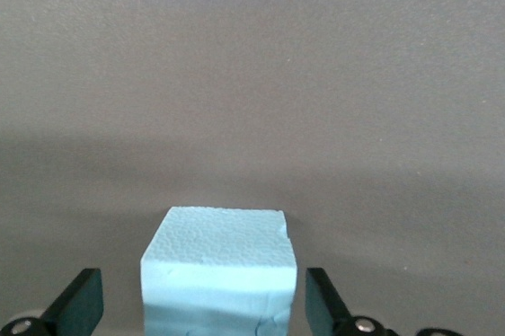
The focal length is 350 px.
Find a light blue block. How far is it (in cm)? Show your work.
Position in the image: (220, 268)
Edge pixels: (142, 289), (294, 289)
Span in the image = 294 − 142 = 152 px
Physical span ≈ 5.6 cm
Distance from the camera = focal length × physical span / span in the image = 350 × 5.6 / 152 = 12.9 cm
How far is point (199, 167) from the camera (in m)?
0.180
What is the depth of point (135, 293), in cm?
19.6
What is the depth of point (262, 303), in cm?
12.6
